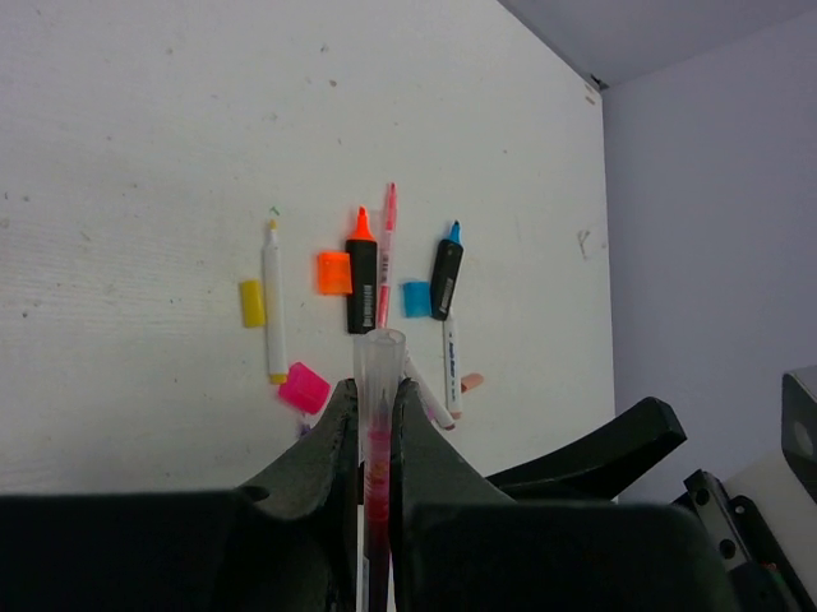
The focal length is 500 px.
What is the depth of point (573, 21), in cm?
68.1
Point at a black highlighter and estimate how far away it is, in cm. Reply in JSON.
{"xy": [449, 251], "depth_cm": 46.5}
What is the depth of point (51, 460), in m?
0.247
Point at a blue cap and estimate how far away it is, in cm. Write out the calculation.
Pixel: (418, 290)
Edges: (416, 282), (416, 316)
Size in the image = 316 - 282 = 34 px
Actual size ~ 3.0 cm
Distance from the camera = focal length * actual size / size in the image = 500 * 3.0 / 34 = 44.1 cm
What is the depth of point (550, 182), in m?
0.651
